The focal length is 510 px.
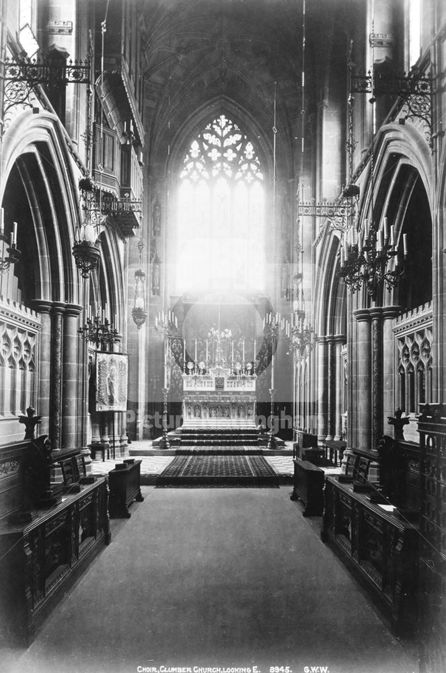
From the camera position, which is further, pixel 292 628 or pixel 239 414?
pixel 239 414

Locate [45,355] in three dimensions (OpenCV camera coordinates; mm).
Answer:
(-3067, 319, 8758)

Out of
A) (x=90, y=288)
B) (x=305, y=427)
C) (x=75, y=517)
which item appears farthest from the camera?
(x=305, y=427)

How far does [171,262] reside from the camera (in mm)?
18344

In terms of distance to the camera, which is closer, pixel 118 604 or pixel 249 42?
pixel 118 604

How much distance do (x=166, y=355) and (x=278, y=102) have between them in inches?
381

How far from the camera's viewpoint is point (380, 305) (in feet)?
29.3

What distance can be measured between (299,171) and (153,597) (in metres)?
15.8

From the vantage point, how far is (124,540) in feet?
18.1

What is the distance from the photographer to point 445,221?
19.0 ft

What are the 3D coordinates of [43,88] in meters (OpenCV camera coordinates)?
(-2.90, -4.00, 8.19)

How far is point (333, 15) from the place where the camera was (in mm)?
12461

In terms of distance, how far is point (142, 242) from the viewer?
15.1 m

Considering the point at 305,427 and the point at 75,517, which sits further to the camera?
the point at 305,427

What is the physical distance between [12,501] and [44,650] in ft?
6.53

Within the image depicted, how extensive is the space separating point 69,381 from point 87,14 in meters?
7.04

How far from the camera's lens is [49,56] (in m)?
8.20

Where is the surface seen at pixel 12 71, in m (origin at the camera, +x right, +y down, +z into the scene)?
(-2.34, -2.96, 5.65)

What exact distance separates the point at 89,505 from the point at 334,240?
946 cm

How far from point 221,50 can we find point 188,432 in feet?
41.6

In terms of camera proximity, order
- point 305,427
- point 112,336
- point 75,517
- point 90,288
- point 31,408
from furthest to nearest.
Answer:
point 305,427 > point 90,288 > point 112,336 > point 31,408 > point 75,517

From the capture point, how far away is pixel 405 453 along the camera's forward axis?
5.35 meters

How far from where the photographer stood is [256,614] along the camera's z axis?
3635 mm
